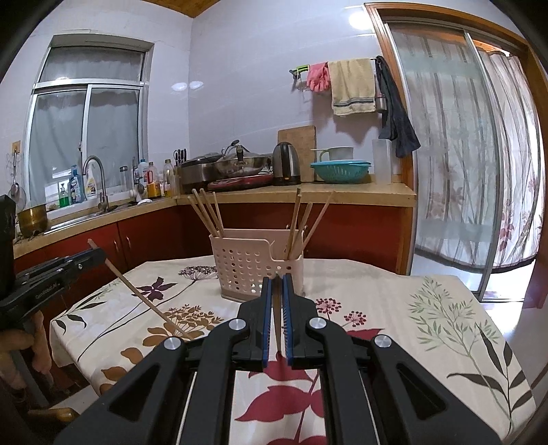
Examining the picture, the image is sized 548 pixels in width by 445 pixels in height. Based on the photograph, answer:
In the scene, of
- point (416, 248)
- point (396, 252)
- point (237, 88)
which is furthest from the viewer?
point (237, 88)

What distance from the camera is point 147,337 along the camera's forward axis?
0.31 meters

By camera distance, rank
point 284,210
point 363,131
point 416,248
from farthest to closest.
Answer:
point 416,248 → point 363,131 → point 284,210

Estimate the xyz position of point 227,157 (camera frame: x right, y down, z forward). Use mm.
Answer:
(-257, -388, 1043)

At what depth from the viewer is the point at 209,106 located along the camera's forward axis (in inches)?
59.42

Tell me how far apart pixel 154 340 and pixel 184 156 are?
1.40 meters

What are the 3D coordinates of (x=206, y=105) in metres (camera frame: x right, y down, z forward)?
(-0.613, -1.093, 1.527)

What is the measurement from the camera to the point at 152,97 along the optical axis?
1.30 meters

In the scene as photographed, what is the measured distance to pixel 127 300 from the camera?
42.5 centimetres

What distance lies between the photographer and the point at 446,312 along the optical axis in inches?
11.45

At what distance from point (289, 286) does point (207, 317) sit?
34.1 centimetres

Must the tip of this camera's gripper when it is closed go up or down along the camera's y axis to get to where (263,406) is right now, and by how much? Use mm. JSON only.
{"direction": "down", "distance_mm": 180}

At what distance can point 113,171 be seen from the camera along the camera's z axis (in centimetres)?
129.9

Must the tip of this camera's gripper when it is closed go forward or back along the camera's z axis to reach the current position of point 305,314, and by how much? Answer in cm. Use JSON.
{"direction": "back", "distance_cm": 4.2}

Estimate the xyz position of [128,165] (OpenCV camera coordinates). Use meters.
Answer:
(-1.159, -0.515, 1.292)

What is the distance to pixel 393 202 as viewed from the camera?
0.55 m

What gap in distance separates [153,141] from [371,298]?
1.82m

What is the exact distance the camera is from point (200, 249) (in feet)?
3.60

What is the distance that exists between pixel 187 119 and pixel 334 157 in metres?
1.48

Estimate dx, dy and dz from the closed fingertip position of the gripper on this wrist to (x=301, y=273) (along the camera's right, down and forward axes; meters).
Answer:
(0.050, 0.047, 0.279)

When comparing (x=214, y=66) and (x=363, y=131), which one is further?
(x=214, y=66)

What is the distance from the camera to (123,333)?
0.31 meters

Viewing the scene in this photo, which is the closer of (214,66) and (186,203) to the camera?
(186,203)

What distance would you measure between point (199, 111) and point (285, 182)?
1.23 meters

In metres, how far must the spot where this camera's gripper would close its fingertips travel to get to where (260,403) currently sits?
0.19

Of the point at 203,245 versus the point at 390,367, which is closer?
the point at 390,367

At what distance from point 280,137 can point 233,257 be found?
1.08m
